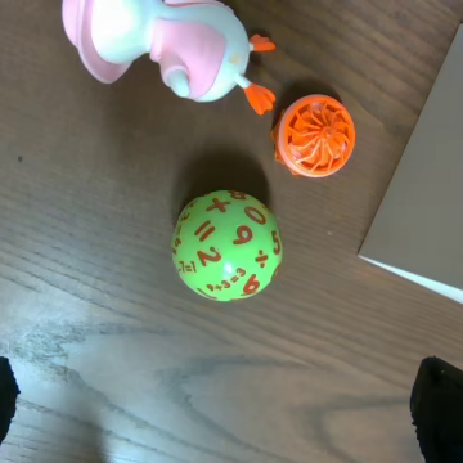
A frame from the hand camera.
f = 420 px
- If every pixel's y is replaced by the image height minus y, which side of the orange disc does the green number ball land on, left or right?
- Left
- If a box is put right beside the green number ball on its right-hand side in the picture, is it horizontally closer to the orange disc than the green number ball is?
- Yes
